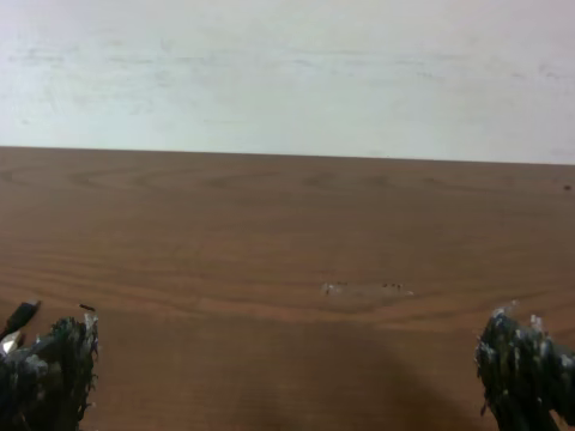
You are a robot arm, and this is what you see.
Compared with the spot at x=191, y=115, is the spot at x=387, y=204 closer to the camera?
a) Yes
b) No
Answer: a)
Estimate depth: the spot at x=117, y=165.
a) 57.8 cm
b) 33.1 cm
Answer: a)
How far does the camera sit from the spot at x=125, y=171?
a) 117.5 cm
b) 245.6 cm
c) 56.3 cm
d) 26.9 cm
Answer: c)
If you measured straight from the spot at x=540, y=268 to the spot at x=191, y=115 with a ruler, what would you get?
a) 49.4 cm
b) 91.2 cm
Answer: a)
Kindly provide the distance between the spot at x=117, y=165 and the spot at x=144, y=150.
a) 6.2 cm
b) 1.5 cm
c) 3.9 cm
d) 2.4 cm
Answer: a)
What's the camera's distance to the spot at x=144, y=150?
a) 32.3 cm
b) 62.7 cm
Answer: b)
